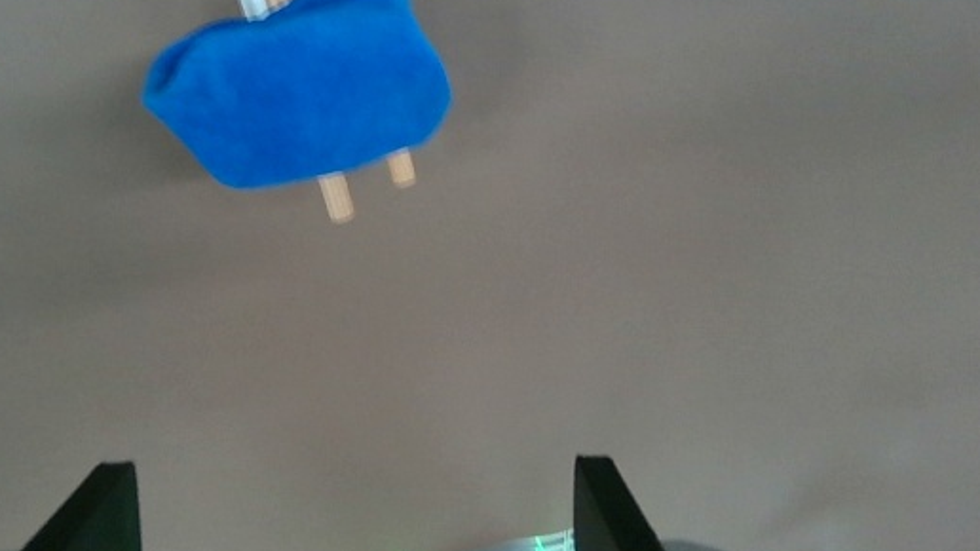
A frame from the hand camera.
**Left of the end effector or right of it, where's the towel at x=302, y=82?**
left

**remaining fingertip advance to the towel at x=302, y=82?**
204 mm

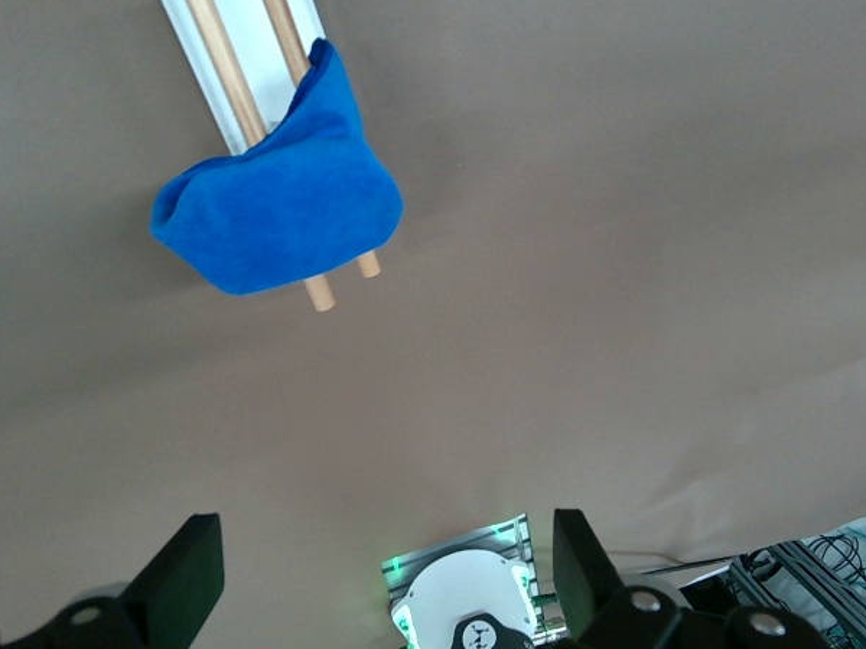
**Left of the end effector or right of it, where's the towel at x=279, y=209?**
left

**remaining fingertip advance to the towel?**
179 mm

